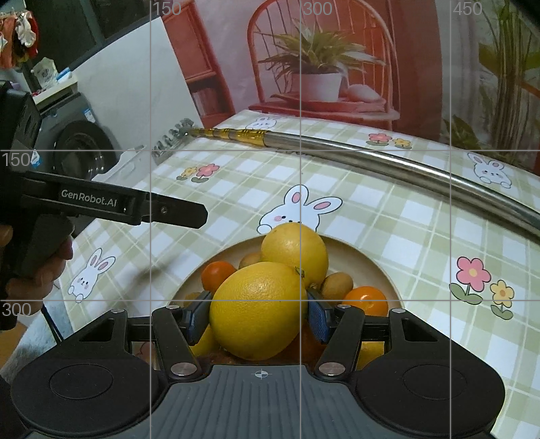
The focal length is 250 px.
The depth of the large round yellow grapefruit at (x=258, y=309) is 112 millimetres.
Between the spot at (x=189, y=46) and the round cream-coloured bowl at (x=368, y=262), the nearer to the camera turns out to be the round cream-coloured bowl at (x=368, y=262).
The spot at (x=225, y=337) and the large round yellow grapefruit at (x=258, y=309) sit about 22 millimetres from each other.
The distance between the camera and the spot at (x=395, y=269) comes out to 205 millimetres.
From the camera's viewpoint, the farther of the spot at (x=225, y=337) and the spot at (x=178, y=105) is the spot at (x=178, y=105).
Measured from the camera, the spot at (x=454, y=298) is 165 millimetres away.
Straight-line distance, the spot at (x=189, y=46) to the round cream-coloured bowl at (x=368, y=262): 874 millimetres.
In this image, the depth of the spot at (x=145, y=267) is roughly 295 millimetres.
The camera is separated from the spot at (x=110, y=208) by 136 millimetres.
